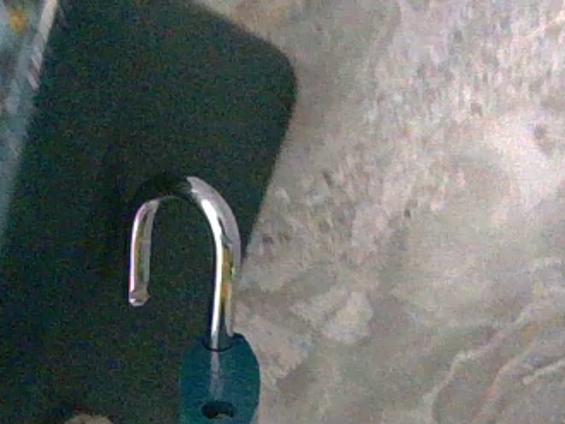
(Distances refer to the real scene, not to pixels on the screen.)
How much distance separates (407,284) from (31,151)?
78 mm

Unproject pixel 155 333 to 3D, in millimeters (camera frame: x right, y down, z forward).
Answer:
(-24, 23, 123)

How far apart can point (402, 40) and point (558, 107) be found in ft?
0.10

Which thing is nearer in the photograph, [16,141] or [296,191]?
[16,141]

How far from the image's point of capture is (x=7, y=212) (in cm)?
8.1

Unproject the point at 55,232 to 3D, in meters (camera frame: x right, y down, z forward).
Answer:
(-0.031, 0.003, 0.089)

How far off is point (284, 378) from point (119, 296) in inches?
1.89

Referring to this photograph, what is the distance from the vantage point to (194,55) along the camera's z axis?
0.11m

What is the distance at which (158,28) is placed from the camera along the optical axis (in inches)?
3.97

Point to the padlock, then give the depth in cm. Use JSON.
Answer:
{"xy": [218, 404], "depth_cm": 8.6}

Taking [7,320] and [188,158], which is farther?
[188,158]

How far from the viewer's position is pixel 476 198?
0.13m

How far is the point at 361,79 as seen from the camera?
0.14 meters

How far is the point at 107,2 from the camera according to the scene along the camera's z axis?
0.08 meters

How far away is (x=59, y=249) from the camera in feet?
0.30

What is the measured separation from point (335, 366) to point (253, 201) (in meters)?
0.04

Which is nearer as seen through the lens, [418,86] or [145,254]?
[145,254]

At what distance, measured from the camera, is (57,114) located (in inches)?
3.23
